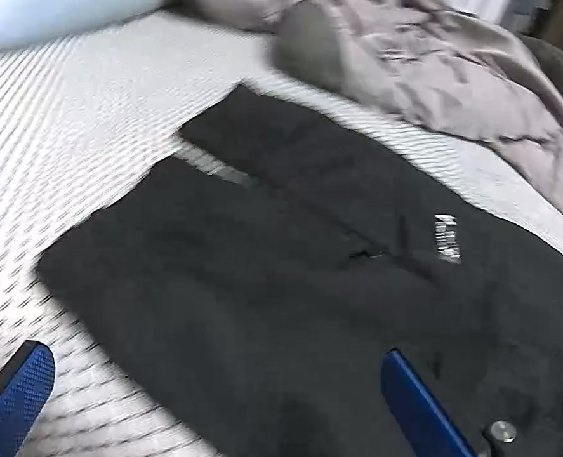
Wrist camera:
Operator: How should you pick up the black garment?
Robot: Pinch a fold or edge of the fabric gently and lift it slowly, without catching the sheet beneath.
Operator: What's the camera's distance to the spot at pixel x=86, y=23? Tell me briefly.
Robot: Close to 0.369 m.
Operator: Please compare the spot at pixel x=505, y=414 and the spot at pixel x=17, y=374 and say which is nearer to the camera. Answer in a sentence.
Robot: That would be the spot at pixel x=17, y=374.
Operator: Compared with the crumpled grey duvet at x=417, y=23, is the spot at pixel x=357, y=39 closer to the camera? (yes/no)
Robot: Yes.
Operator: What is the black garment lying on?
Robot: A white textured fabric surface
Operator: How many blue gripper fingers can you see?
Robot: There are two blue gripper fingers.
